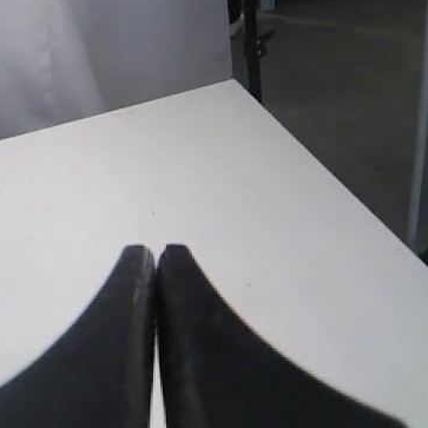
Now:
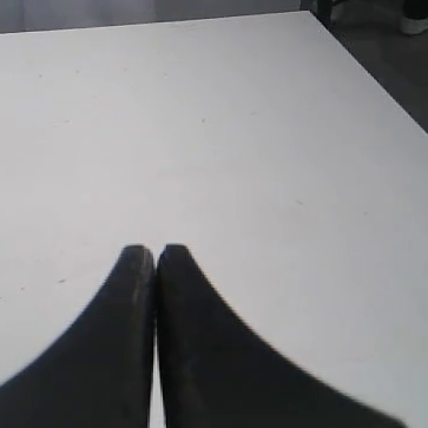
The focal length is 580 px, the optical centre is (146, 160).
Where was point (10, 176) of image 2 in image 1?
out of view
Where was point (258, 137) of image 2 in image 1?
[200, 221]
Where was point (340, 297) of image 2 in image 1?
hidden
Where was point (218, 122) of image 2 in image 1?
[163, 212]
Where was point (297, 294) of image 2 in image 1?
hidden
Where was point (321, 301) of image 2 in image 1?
hidden
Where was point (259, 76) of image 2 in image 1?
[195, 156]
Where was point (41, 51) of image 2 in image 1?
out of view
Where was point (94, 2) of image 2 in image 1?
[37, 100]
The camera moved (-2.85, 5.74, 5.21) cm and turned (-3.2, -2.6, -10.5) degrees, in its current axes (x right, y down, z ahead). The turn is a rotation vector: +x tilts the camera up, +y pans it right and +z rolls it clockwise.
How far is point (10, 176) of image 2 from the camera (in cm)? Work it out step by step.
Same point in image 1: out of view, so can't triangulate
Depth ≈ 44.7 cm
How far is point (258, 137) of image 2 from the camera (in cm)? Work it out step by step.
Same point in image 1: (200, 221)
Lens distortion: small
Without the rotation = (200, 221) rotated by (3.2, 2.6, 10.5) degrees = (217, 200)
Disparity in y = 200 - 137 = 63 px
Pixels from centre = 200 - 160 = 40 px
Depth = (focal length * move down - pixels from centre * move ahead) / disparity = (580 * 5.74 - 40 * 5.21) / 63 = (3329.2 - 208.4) / 63 = 3120.8 / 63 = 49.5 cm
